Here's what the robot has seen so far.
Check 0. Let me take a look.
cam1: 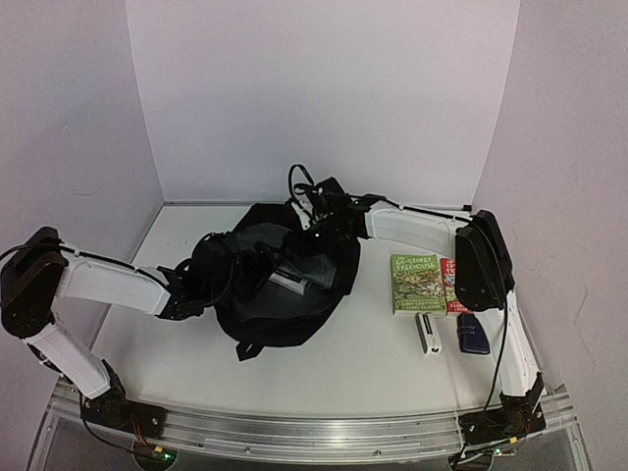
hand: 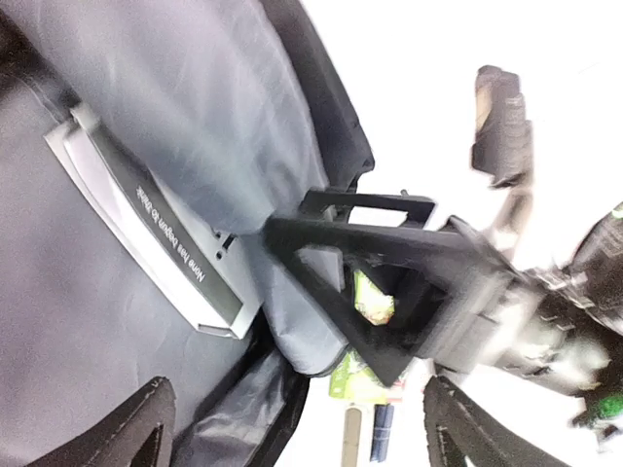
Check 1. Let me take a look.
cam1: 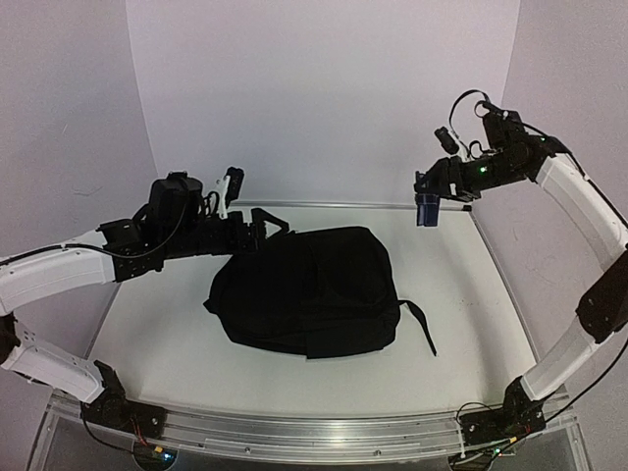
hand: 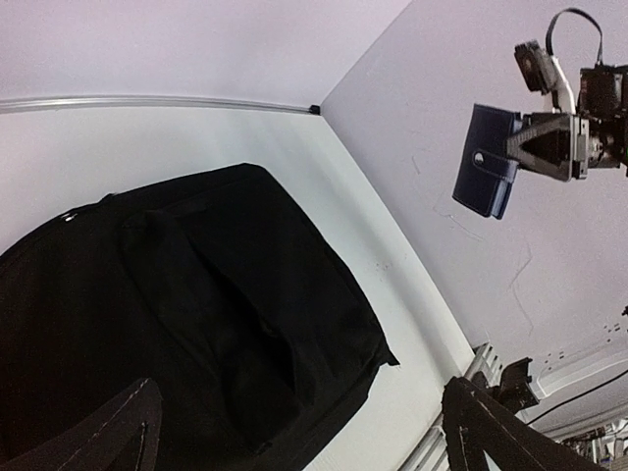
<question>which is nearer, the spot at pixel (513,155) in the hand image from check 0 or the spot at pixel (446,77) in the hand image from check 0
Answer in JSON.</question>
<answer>{"estimate": "spot at pixel (513,155) in the hand image from check 0"}</answer>
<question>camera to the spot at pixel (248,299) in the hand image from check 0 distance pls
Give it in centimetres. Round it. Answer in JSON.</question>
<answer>{"estimate_cm": 20}</answer>
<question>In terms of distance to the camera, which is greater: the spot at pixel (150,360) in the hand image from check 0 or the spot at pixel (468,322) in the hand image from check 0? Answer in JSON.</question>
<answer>{"estimate": "spot at pixel (150,360) in the hand image from check 0"}</answer>
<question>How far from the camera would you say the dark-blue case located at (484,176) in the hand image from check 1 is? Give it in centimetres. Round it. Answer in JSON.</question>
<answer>{"estimate_cm": 28}</answer>
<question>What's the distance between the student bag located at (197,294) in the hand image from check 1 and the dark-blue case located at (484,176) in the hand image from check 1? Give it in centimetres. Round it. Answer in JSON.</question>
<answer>{"estimate_cm": 28}</answer>
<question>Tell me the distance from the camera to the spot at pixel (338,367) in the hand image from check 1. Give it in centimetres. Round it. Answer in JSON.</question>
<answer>{"estimate_cm": 29}</answer>
